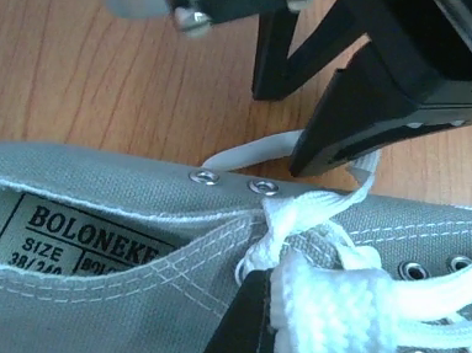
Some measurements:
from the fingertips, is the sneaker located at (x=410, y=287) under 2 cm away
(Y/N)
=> N
